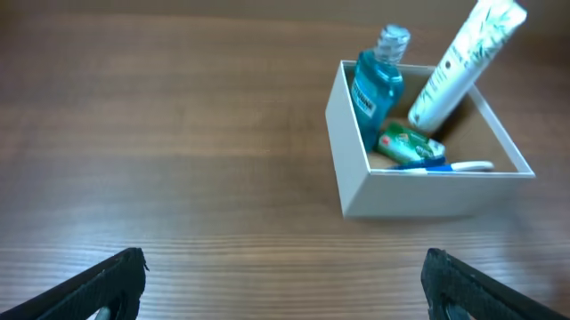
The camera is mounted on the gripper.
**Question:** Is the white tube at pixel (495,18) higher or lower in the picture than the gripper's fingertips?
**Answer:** Higher.

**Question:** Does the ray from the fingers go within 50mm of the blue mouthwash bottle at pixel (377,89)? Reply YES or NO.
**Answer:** NO.

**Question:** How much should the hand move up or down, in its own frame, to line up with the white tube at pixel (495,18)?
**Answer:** Up 75mm.

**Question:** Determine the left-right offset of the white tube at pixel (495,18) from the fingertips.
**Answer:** Right 227mm.

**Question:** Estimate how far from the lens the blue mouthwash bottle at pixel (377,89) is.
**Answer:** 339mm.

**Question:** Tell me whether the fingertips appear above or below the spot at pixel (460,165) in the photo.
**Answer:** Below.

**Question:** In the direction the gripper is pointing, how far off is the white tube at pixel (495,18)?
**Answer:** 275mm.

